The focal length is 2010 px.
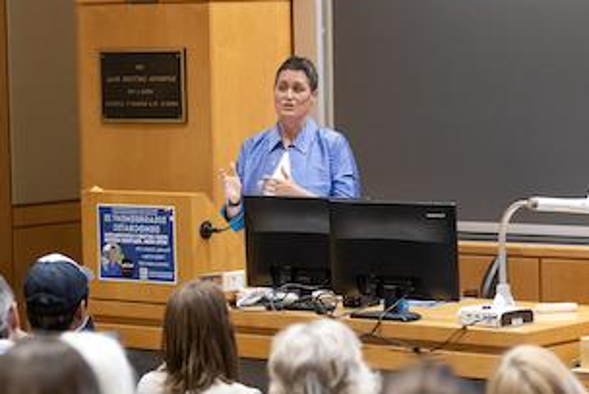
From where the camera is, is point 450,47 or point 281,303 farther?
point 450,47

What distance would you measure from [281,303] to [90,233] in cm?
176

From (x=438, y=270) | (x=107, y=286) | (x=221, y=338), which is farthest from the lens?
(x=107, y=286)

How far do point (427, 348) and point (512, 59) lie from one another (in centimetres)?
202

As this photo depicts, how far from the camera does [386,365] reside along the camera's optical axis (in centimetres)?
696

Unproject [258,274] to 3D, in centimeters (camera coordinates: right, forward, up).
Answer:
(-13, 728, -28)

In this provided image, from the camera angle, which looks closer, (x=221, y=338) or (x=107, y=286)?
(x=221, y=338)

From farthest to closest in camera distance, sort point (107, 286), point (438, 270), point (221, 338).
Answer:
point (107, 286) → point (438, 270) → point (221, 338)

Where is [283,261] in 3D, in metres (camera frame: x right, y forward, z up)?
(-0.04, 7.21, -0.23)

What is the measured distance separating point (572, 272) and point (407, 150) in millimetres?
1057

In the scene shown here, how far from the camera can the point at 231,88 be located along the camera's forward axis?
8718 millimetres

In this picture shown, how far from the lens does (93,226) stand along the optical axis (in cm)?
879

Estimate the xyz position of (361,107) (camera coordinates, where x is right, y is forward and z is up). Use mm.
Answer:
(298, 9007, 397)

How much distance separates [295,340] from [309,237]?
289 cm

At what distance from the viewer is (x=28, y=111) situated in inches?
415

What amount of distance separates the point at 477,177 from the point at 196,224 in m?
1.27

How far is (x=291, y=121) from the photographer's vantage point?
786cm

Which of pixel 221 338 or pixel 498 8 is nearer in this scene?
pixel 221 338

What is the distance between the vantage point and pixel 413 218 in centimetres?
680

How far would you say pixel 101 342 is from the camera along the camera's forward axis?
361 centimetres

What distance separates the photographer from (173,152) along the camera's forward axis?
8768 mm

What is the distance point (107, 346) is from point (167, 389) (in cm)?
133

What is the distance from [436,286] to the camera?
682cm
